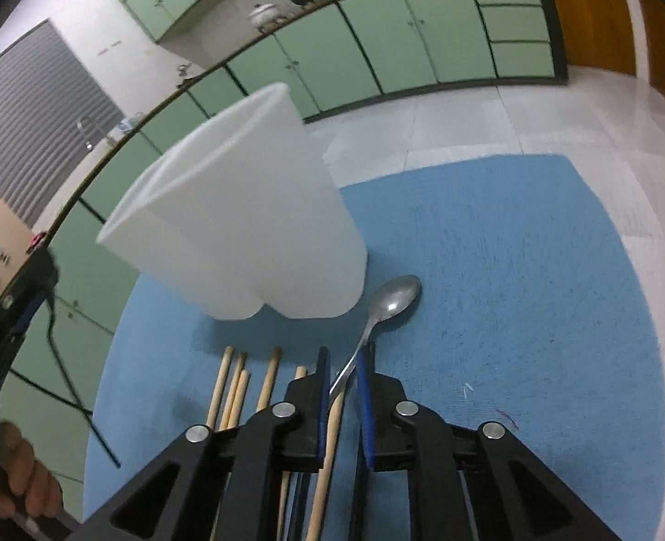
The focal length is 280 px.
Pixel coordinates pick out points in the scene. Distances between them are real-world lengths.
the spot at pixel (x=321, y=73) / the spot at pixel (x=573, y=377) distance:
195.3 centimetres.
the spot at pixel (x=361, y=314) distance from the spot at pixel (x=104, y=196):
146.8 centimetres.
the spot at pixel (x=415, y=440) distance from lens:
6.4 centimetres.
straight-line distance the spot at pixel (x=415, y=440) to the spot at pixel (x=354, y=302):
11.3 centimetres.
range to the spot at pixel (x=573, y=377):
8.9 centimetres.
depth order the spot at pixel (x=123, y=385) vs the spot at pixel (x=321, y=73) - farther:
The spot at pixel (x=321, y=73).
deeper of the spot at pixel (x=354, y=302) and the spot at pixel (x=104, y=196):
The spot at pixel (x=104, y=196).
the spot at pixel (x=361, y=314) depth estimate:
16.7 centimetres.
